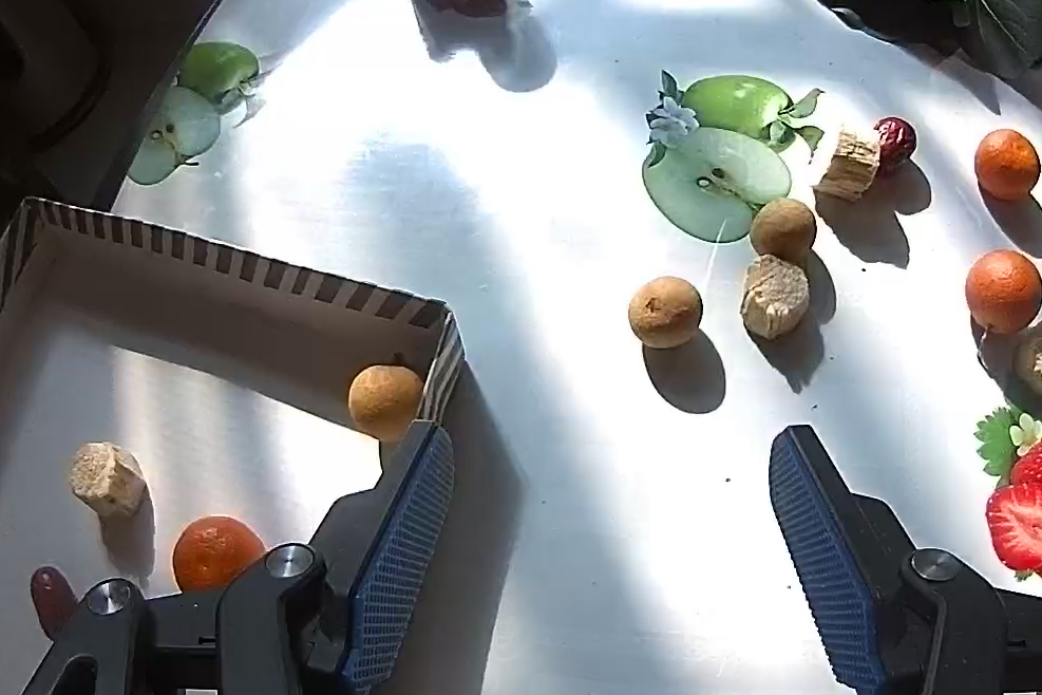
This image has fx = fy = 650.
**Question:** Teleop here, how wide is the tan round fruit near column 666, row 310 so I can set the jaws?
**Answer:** 24 mm

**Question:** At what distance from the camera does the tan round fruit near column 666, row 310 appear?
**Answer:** 211 mm

